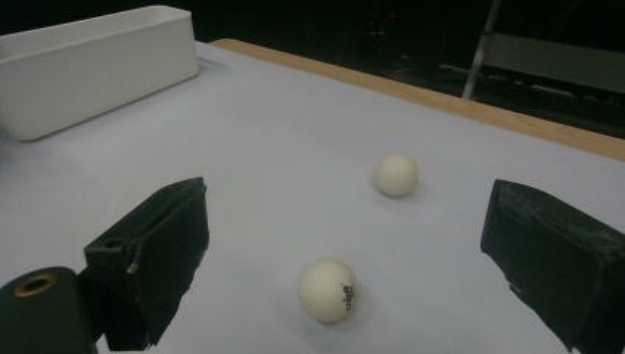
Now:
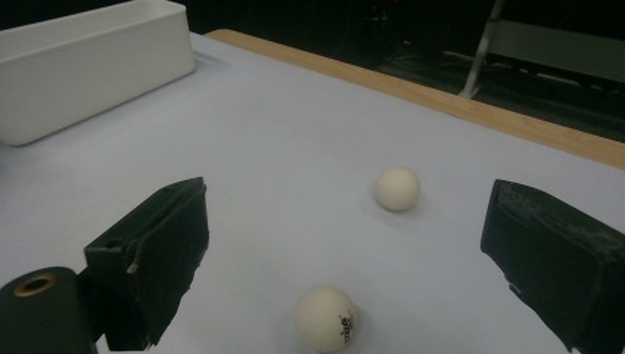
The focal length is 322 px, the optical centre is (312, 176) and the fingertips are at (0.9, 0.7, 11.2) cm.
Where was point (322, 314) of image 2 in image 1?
[323, 284]
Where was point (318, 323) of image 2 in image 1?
[319, 293]
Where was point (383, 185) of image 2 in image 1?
[382, 171]
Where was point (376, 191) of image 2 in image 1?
[376, 178]
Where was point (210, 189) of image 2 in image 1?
[209, 188]
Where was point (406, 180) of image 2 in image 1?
[404, 166]
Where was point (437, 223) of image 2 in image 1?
[435, 208]
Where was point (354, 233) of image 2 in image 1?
[354, 218]
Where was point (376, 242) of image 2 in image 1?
[376, 225]
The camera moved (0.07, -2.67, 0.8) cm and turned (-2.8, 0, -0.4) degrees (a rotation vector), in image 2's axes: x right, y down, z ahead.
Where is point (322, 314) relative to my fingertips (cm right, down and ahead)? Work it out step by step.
Match in image 1: (323, 284)
Lens distortion: small
With the camera's turn undone = (323, 284) rotated by (2.8, 0, 0.4) degrees = (322, 267)
Parallax in y = 267 − 314 = -47 px
Pixels from centre = 267 − 176 = 91 px
Depth = (focal length × move down − pixels from centre × move ahead) ÷ parallax = (322 × (-2.67) − 91 × 0.8) ÷ (-47) = (-859.74 − 72.8) ÷ (-47) = -932.54 ÷ (-47) = 19.8 cm
Right of the camera = (x − centre x) × depth ÷ focal length = (322 − 312) × 19.8 ÷ 322 = 0.6 cm
Down from the camera = (y − centre y) × depth ÷ focal length = (314 − 176) × 19.8 ÷ 322 = 8.5 cm
From the fingertips = (right, down, depth) − fingertips = (0.6, 8.5, 19.8) − (0.9, 0.7, 11.2) = (-0.3, 7.8, 8.6) cm
Would the fingertips close on that exact spot? no
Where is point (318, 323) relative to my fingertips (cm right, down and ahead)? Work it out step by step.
Match in image 1: (319, 293)
Lens distortion: small
With the camera's turn undone = (319, 293) rotated by (2.8, 0, 0.4) degrees = (318, 276)
Parallax in y = 276 − 323 = -47 px
Pixels from centre = 276 − 176 = 100 px
Depth = (focal length × move down − pixels from centre × move ahead) ÷ parallax = (322 × (-2.67) − 100 × 0.8) ÷ (-47) = (-859.74 − 80) ÷ (-47) = -939.74 ÷ (-47) = 20.0 cm
Right of the camera = (x − centre x) × depth ÷ focal length = (318 − 312) × 20.0 ÷ 322 = 0.4 cm
Down from the camera = (y − centre y) × depth ÷ focal length = (323 − 176) × 20.0 ÷ 322 = 9.1 cm
From the fingertips = (right, down, depth) − fingertips = (0.4, 9.1, 20.0) − (0.9, 0.7, 11.2) = (-0.5, 8.4, 8.8) cm
Would the fingertips close on that exact spot? no
